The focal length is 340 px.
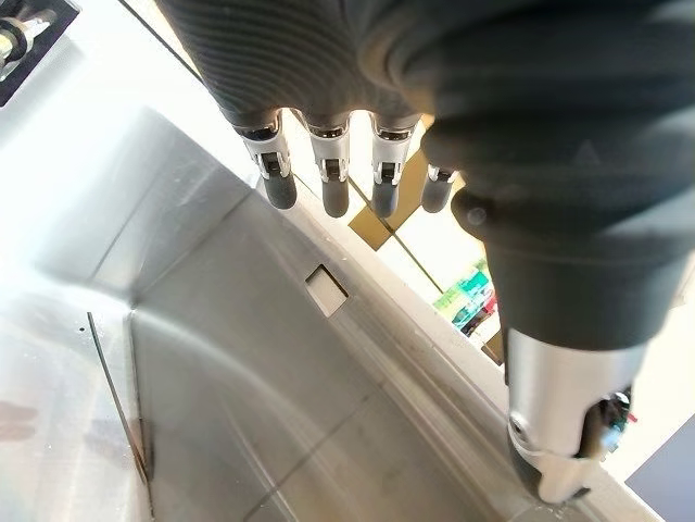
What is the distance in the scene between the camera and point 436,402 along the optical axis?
0.170 meters

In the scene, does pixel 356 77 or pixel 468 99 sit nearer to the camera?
pixel 468 99

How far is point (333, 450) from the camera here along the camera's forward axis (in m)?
0.182

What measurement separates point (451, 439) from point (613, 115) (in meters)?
0.153

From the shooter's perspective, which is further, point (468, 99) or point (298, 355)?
point (298, 355)

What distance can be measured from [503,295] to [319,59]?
0.059 metres

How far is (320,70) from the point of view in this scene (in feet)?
0.235

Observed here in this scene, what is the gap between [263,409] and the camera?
214 mm

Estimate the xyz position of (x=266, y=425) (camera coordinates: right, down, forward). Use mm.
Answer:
(-54, 88, 208)

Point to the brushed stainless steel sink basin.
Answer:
[217, 325]

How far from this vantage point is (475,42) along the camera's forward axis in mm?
44

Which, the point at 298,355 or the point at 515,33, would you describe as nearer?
the point at 515,33

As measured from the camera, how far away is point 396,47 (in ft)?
0.171

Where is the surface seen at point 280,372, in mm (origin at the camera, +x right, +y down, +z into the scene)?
(-49, 60, 222)

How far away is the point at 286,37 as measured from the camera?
6.5 centimetres

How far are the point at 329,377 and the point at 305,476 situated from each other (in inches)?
2.06

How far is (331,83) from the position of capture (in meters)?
0.075
